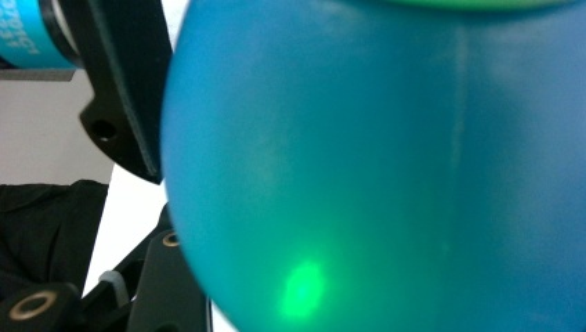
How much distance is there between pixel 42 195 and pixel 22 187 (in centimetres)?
3.3

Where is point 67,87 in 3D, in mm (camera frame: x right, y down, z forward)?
(-737, -254, 974)

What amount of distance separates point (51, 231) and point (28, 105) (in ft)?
2.865

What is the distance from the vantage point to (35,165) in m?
0.835

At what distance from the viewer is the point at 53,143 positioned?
87.1 cm

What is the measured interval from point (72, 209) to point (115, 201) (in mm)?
159

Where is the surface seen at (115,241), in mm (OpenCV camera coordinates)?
(-128, 55, 216)

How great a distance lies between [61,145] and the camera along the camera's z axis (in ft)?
2.844

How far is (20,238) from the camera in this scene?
0.313 meters

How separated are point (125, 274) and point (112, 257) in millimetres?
171

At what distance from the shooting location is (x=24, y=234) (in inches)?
12.40

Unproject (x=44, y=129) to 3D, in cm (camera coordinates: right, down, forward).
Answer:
(-74.2, -10.8, 89.3)

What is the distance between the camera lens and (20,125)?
0.897m

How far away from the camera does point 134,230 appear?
0.724 feet

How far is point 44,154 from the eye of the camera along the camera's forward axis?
85.2 centimetres

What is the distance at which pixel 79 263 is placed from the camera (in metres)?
0.315

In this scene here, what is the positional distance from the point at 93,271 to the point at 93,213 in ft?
0.543
